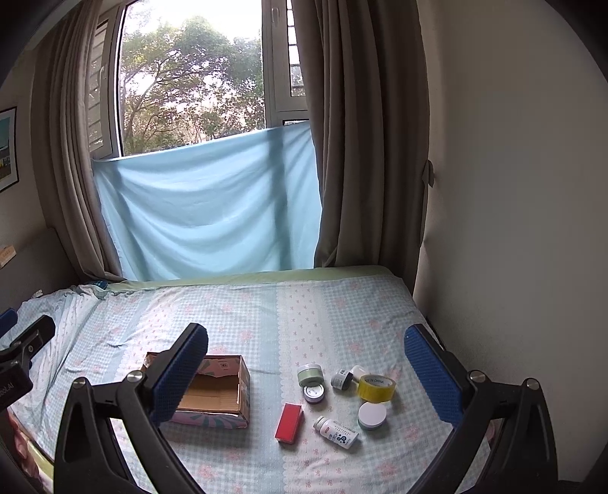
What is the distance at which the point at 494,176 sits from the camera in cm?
48.6

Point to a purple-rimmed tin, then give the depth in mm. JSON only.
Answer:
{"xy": [314, 392], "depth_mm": 521}

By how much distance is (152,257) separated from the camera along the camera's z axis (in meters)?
1.17

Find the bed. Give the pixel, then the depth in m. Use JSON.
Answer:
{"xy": [265, 304], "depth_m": 0.854}

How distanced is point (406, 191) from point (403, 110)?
1.143 feet

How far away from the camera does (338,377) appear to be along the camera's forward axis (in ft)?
1.79

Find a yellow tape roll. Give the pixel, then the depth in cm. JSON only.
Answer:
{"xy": [376, 388], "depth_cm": 46.6}

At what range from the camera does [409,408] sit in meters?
0.47

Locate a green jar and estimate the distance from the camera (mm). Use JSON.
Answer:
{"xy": [310, 373], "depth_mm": 547}

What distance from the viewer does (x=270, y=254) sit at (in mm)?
1236

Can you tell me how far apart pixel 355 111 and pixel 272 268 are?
899 mm

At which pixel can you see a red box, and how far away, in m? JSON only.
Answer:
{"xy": [288, 423], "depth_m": 0.449}

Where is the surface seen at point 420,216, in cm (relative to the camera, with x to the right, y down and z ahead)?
(48.8, -18.5, 89.1)

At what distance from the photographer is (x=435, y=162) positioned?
774mm

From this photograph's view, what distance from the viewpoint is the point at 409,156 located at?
80.8 centimetres

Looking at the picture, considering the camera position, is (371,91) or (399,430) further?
(371,91)

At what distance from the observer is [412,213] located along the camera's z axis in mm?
900

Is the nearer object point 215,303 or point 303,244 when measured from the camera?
point 215,303

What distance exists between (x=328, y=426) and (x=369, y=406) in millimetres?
109

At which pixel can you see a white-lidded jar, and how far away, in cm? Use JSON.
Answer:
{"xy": [372, 415], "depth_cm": 43.6}

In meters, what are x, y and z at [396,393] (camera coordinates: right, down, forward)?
(0.247, 0.359, 0.514)

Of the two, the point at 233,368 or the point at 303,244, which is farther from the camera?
the point at 303,244

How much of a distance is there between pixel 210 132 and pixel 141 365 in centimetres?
103.9
